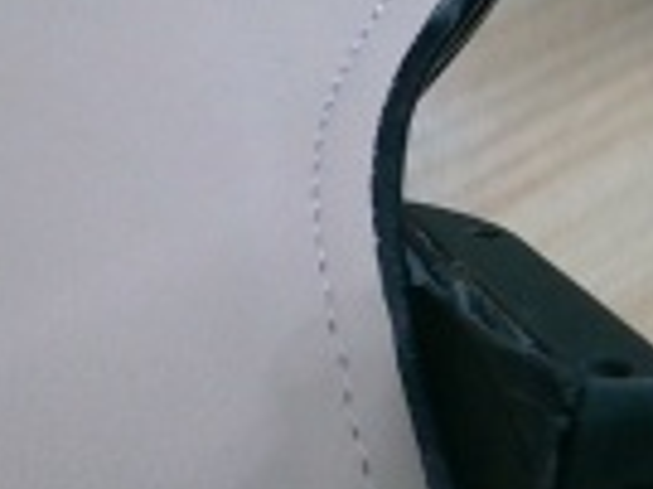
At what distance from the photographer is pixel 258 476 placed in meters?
0.08

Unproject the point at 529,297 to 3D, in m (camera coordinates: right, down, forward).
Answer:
(0.015, 0.004, 0.090)

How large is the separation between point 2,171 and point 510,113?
14.1 cm

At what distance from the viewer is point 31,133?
0.09 metres

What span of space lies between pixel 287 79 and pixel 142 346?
0.03m

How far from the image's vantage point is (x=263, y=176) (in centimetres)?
9.0

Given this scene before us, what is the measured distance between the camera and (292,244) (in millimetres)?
89

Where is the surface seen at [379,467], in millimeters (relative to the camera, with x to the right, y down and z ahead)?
(4, 17, 84)

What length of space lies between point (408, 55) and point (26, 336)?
43 millimetres

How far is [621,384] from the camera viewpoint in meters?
0.08

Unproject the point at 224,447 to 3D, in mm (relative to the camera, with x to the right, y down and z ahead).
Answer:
(-8, 16, 81)

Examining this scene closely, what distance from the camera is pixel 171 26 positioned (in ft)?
0.30

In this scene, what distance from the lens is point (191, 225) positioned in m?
0.09

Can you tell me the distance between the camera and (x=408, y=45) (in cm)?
9.9

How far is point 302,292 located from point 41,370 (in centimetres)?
2.2

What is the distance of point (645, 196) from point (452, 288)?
131mm

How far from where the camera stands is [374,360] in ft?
0.29
